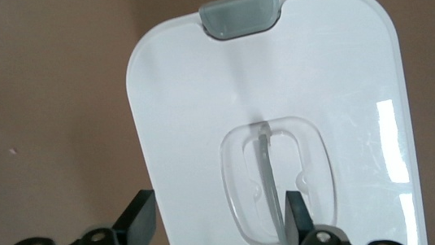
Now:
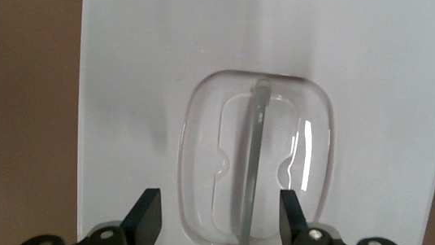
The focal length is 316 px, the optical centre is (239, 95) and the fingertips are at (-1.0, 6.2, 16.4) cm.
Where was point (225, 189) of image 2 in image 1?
[264, 205]
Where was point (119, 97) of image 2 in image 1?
[174, 164]
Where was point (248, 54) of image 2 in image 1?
[247, 112]
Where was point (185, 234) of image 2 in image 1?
[245, 242]
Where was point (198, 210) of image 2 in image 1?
[250, 223]
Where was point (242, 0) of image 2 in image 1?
[232, 78]
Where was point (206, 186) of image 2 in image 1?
[251, 206]
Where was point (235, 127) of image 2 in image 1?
[256, 162]
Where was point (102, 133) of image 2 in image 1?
[170, 189]
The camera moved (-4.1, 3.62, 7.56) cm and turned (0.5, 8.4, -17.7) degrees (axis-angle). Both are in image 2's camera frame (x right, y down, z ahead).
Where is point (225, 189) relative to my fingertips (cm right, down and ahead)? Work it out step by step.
Match in image 1: (264, 205)
Lens distortion: small
Without the rotation = (264, 205) rotated by (-0.5, -8.4, 17.7) degrees = (183, 204)
Parallax in x = 183 - 225 = -42 px
Pixels from centre = 183 - 239 = -56 px
Depth = (focal length * move right - pixels from centre * move ahead) / parallax = (316 * (-4.1) - (-56) * 7.56) / (-42) = (-1295.6 - (-423.36)) / (-42) = -872.24 / (-42) = 20.8 cm
Right of the camera = (x - centre x) * depth / focal length = (225 - 239) * 20.8 / 316 = -0.9 cm
Down from the camera = (y - centre y) * depth / focal length = (189 - 95) * 20.8 / 316 = 6.2 cm
From the fingertips = (right, down, depth) - fingertips = (-0.9, 6.2, 20.8) - (-1.0, 6.2, 16.4) = (0.1, 0.0, 4.4) cm
Would closing now pinch that exact spot? no
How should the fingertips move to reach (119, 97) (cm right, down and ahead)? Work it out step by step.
Match in image 1: (174, 164)
Lens distortion: small
Without the rotation = (174, 164) rotated by (-0.5, -8.4, 17.7) degrees = (105, 139)
Parallax in y = 139 - 97 = 42 px
Pixels from centre = 139 - 95 = 44 px
Depth = (focal length * move down - pixels from centre * move ahead) / parallax = (316 * 3.62 - 44 * 7.56) / 42 = (1143.92 - 332.64) / 42 = 811.28 / 42 = 19.3 cm
Right of the camera = (x - centre x) * depth / focal length = (119 - 239) * 19.3 / 316 = -7.3 cm
Down from the camera = (y - centre y) * depth / focal length = (97 - 95) * 19.3 / 316 = 0.1 cm
From the fingertips = (right, down, depth) - fingertips = (-7.3, 0.1, 19.3) - (-1.0, 6.2, 16.4) = (-6.3, -6.1, 2.9) cm
Would closing now pinch that exact spot? no
